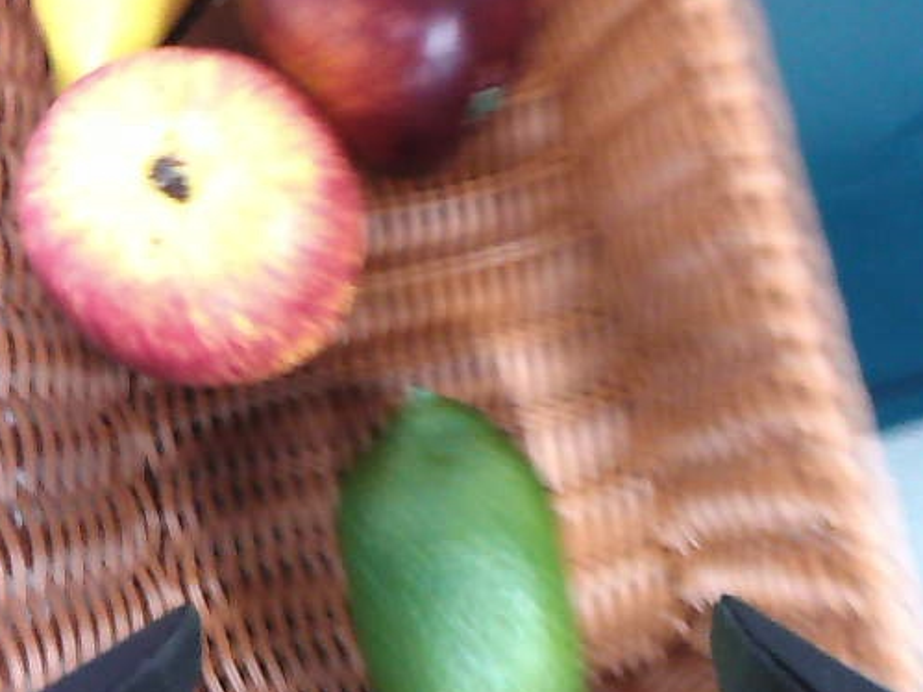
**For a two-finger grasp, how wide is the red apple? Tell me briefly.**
6.3 centimeters, roughly.

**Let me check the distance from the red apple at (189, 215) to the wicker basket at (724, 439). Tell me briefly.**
Roughly 13.0 centimeters.

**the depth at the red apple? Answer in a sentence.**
I'd estimate 15.9 centimeters.

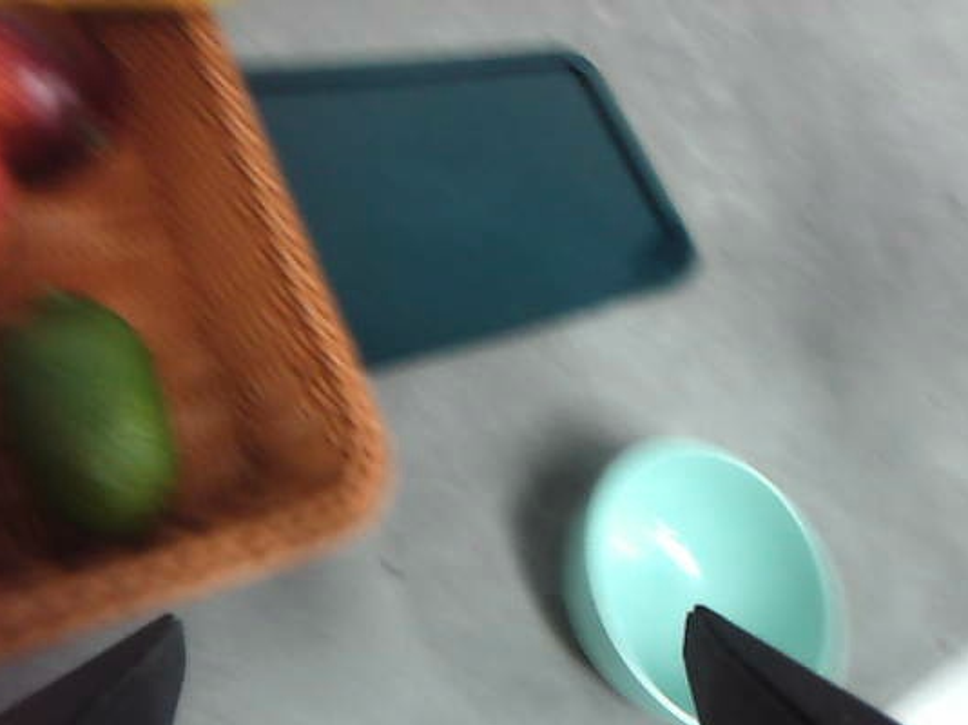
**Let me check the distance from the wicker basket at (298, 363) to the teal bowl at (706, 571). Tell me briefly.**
Roughly 22.6 centimeters.

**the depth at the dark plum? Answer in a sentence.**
I'd estimate 29.7 centimeters.

